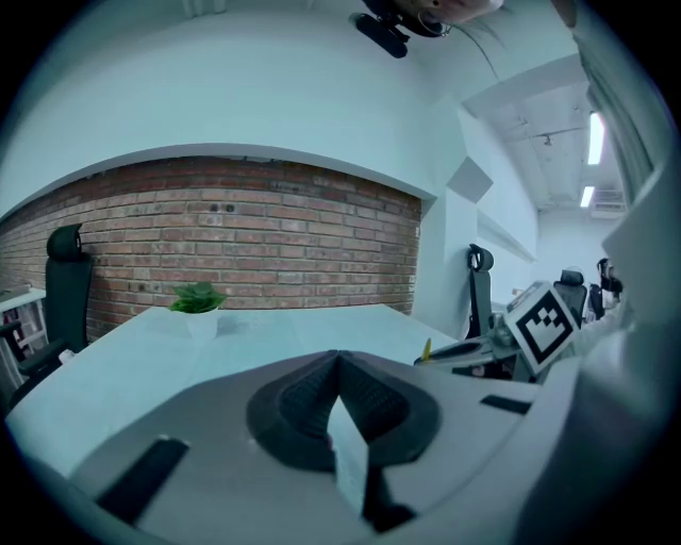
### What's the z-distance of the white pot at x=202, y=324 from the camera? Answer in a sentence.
The white pot at x=202, y=324 sits 34.8 centimeters from the camera.

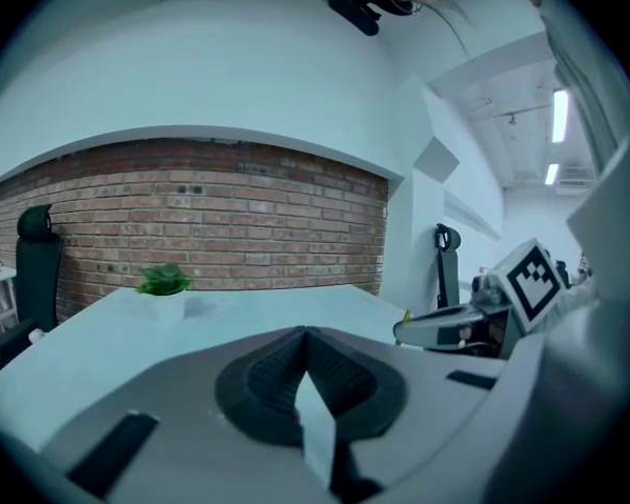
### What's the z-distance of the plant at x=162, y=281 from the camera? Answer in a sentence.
The plant at x=162, y=281 sits 31.3 centimeters from the camera.

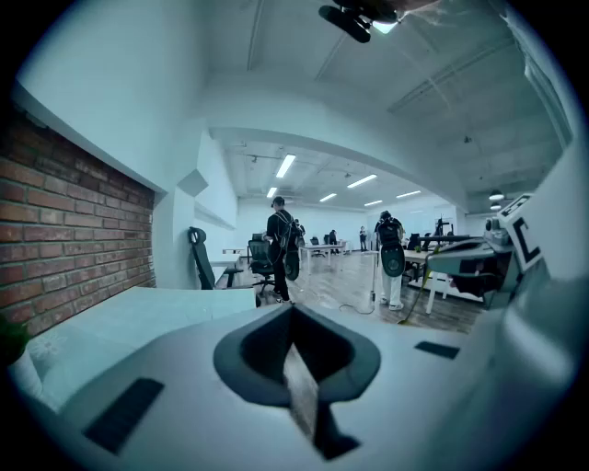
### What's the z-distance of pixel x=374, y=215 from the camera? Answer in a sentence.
Pixel x=374, y=215 sits 488.8 centimeters from the camera.

